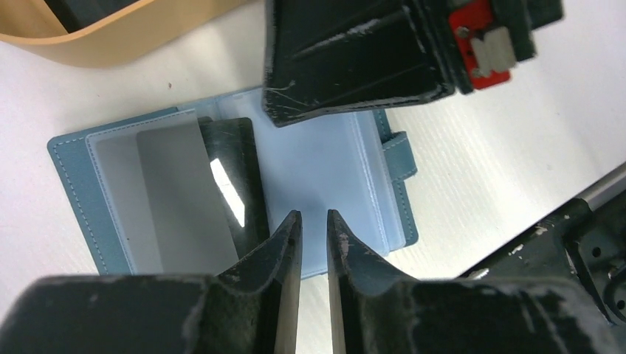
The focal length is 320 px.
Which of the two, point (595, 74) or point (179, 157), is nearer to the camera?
point (179, 157)

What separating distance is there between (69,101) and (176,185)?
64 millimetres

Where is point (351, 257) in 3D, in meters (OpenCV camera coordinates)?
(0.010, 0.022, 0.090)

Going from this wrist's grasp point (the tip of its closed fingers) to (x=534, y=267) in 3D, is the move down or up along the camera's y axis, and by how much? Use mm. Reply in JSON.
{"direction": "down", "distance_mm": 37}

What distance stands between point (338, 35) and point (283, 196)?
87 millimetres

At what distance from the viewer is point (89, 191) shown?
14.7 centimetres

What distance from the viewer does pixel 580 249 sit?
0.190m

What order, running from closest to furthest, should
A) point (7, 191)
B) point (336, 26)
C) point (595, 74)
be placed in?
1. point (336, 26)
2. point (7, 191)
3. point (595, 74)

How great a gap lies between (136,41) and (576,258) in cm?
26.5

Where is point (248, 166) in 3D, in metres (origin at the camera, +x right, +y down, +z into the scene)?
(-0.034, -0.006, 0.155)

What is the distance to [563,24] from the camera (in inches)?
7.41

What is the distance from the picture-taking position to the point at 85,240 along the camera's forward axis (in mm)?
154

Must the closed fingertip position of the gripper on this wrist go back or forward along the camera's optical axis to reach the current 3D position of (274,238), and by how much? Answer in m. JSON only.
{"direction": "back", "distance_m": 0.042}

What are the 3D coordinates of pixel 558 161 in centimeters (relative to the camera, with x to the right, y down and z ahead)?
(14.8, -1.1, 19.4)

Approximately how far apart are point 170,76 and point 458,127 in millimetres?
156

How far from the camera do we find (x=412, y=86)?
8.7 centimetres

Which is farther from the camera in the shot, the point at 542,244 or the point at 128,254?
the point at 542,244

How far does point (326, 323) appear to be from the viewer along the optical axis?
7.04 inches

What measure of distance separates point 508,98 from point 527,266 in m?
0.103

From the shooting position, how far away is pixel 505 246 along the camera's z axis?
19.3 cm

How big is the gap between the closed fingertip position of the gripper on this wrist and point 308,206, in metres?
0.015

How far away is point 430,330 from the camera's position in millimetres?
30

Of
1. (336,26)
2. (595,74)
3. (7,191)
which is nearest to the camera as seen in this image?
(336,26)

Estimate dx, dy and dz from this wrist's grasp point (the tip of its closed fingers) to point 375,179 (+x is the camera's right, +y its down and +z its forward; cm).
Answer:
(3.1, -1.8, 1.4)

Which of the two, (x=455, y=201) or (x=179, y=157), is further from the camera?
(x=455, y=201)

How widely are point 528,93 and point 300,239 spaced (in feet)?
0.541

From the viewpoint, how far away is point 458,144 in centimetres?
18.3
